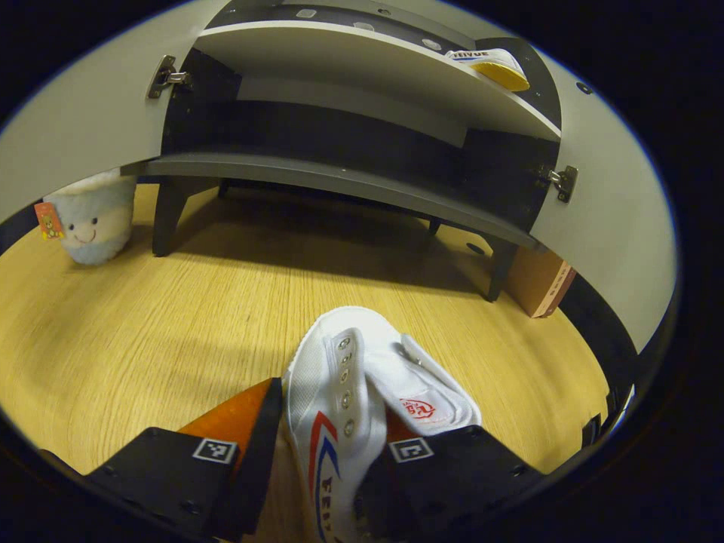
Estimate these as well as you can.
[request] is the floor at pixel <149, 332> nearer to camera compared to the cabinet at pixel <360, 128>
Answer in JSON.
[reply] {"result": true}
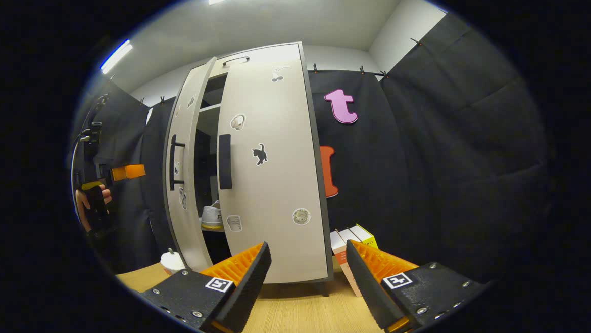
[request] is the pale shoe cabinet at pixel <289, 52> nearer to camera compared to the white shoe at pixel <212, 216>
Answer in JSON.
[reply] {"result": false}
